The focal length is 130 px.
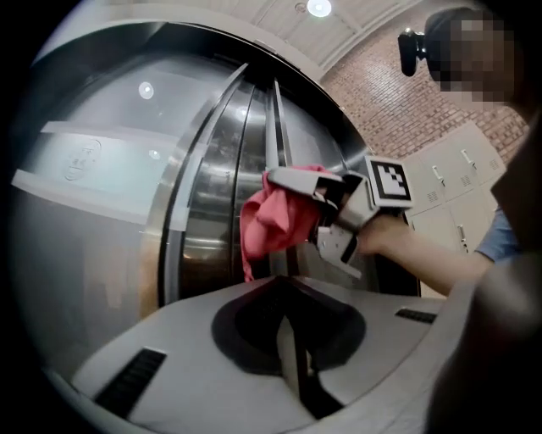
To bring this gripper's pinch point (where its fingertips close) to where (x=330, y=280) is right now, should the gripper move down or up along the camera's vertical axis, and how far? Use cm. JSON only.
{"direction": "down", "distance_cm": 17.4}

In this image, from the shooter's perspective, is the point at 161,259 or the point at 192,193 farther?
the point at 192,193

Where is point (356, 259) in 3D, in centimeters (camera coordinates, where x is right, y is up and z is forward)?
(38.4, -21.2, 52.5)

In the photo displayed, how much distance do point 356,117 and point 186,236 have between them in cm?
246.6

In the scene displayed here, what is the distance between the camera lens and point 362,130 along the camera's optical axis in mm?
1422

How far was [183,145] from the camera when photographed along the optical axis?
17.8 cm

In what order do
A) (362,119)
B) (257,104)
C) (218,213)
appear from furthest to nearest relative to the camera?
(362,119)
(257,104)
(218,213)

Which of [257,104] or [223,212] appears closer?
[223,212]

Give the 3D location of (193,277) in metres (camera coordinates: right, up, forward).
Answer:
(-0.150, -0.115, 0.196)

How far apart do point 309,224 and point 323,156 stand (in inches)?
27.87

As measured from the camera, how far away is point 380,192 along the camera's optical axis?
109mm

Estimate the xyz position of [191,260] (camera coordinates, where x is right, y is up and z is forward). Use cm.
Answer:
(-15.5, -8.5, 20.4)

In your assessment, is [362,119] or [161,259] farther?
[362,119]

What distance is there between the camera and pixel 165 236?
0.458 feet

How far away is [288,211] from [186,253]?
7.91 inches

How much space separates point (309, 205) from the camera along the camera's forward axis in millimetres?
163

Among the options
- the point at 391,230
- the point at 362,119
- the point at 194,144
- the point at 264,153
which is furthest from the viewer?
the point at 362,119

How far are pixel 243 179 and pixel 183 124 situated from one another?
26.6 cm

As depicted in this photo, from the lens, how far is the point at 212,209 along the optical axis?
0.256 metres

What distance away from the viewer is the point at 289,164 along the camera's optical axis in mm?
333

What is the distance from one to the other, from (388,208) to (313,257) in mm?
317

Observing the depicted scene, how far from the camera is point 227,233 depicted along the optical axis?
0.846ft

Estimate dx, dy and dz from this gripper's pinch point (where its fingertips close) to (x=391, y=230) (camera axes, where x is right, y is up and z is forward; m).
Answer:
(0.129, 0.035, 0.009)

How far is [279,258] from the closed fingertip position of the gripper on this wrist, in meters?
0.196

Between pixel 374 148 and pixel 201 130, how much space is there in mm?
1872

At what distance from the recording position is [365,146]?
828 millimetres

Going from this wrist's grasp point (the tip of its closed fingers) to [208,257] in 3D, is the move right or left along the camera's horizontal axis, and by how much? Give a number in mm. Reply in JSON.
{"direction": "left", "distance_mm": 136}
